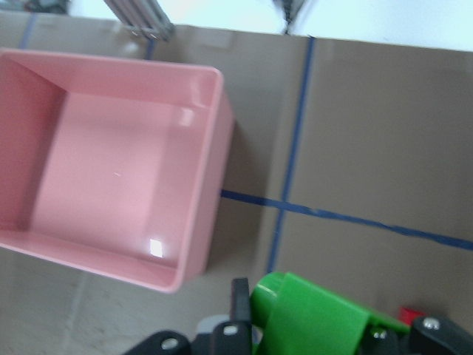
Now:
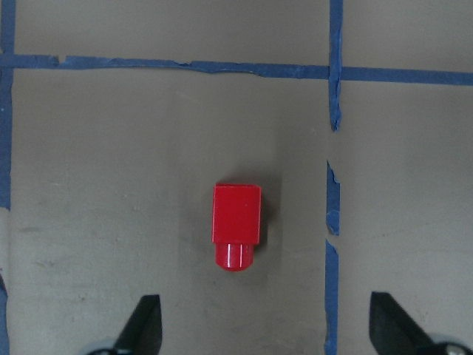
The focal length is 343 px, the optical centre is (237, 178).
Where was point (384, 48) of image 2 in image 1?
out of view
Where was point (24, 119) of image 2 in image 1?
[286, 240]
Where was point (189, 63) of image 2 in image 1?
[392, 226]
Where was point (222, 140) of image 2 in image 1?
[407, 279]
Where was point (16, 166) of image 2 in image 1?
[276, 266]
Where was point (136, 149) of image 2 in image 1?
[349, 272]
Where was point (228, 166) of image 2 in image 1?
[409, 297]
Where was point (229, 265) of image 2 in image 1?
out of view
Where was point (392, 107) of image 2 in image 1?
out of view
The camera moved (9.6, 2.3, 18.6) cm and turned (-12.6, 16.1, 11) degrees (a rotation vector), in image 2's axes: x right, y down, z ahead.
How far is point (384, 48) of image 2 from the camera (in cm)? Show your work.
Same point in image 1: out of view, so can't triangulate
Depth by eye ~ 25.3 cm
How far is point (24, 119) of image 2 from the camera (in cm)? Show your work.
Same point in image 1: (286, 240)
Lens distortion: small
Without the rotation = (286, 240) rotated by (12.6, -16.1, -11) degrees = (193, 163)
Shift in x = 193 - 24 = 169 px
Pixels from centre = 193 - 237 = -44 px
Depth = (focal length * move right - pixels from centre * move ahead) / shift = (343 * 9.6 - (-44) * 18.6) / 169 = (3292.8 - (-818.4)) / 169 = 4111.2 / 169 = 24.3 cm
